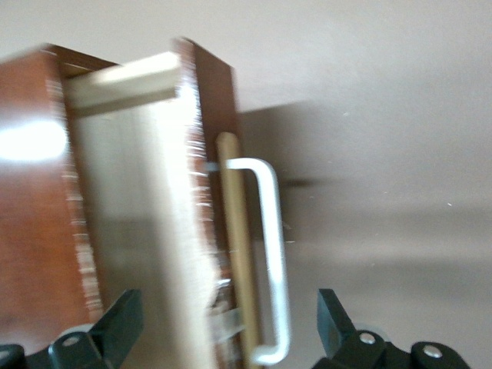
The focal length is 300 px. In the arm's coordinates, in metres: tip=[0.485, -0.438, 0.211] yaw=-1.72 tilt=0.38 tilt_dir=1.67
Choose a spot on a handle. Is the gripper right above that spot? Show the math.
Handle: at (264, 355)
Spot straight below the gripper: (268, 253)
Offset right in the image ≈ -0.001 m
Offset up in the image ≈ -0.082 m
Image right, in the arm's axes = (cos(yaw), sin(yaw)) = (cos(-1.72), sin(-1.72)) = (-0.149, -0.989)
Image up, in the arm's axes = (-sin(yaw), cos(yaw)) = (0.989, -0.149)
Move = offset right × image right + offset up × image up = -0.001 × (-0.149, -0.989) + (-0.082) × (0.989, -0.149) = (-0.081, 0.013) m
Goal = tip + move = (0.485, -0.438) + (-0.081, 0.013) = (0.404, -0.425) m
Distance to move = √((-0.081)² + 0.013²) = 0.082 m
Lined up (within 0.02 m)? 0.082 ≥ 0.02, so no
